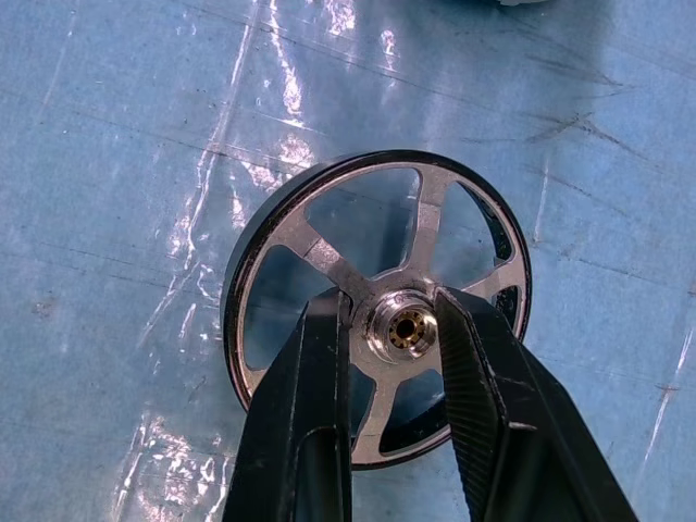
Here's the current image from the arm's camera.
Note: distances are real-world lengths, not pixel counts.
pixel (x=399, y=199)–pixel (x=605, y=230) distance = 7.5 centimetres
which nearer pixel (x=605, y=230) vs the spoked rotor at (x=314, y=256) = the spoked rotor at (x=314, y=256)
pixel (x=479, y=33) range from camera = 13.4 centimetres
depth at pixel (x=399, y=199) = 12.8 centimetres
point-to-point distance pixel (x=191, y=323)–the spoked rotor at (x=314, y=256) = 4.4 centimetres
